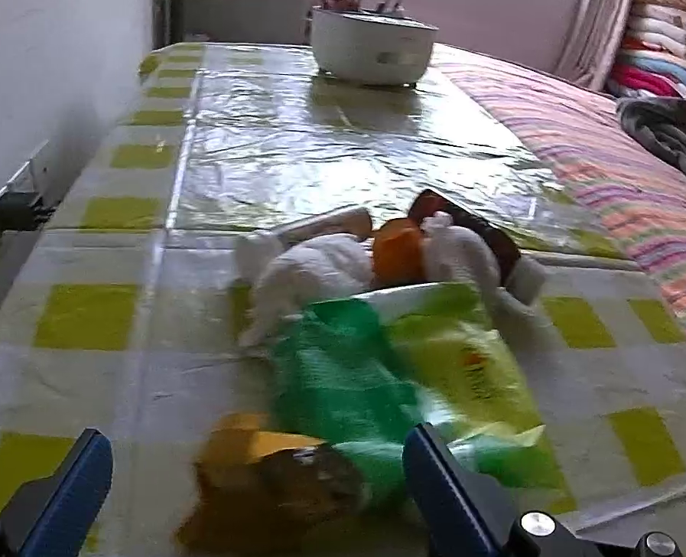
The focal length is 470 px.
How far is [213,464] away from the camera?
0.447 feet

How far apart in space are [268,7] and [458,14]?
1235mm

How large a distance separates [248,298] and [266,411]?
83mm

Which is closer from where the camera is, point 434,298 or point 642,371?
point 434,298

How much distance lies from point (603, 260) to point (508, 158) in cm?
22.0

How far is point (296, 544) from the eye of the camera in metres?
0.161

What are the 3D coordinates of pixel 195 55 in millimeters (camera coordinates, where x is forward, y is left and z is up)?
(779, 259, 424)

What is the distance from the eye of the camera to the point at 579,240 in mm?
440

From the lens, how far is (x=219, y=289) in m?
0.280

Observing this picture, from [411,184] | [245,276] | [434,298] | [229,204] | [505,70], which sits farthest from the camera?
[505,70]

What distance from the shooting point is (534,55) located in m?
2.589

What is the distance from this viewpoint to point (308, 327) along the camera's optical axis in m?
0.225

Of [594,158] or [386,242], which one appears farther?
[594,158]

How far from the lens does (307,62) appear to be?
82.7 centimetres

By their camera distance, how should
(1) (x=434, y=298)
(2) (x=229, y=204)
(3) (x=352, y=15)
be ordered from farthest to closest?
1. (3) (x=352, y=15)
2. (2) (x=229, y=204)
3. (1) (x=434, y=298)

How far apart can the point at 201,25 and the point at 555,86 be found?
1.474 metres

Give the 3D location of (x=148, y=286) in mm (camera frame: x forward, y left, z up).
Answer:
(268, 117, -4)

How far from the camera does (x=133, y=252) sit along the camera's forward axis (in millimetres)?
292

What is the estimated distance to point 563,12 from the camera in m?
2.415

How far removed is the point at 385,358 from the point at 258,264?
9.8 centimetres

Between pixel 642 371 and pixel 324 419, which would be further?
pixel 642 371

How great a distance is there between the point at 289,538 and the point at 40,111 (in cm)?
75.8

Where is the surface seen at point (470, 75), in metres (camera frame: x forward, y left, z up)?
(1.050, -0.328, 0.493)
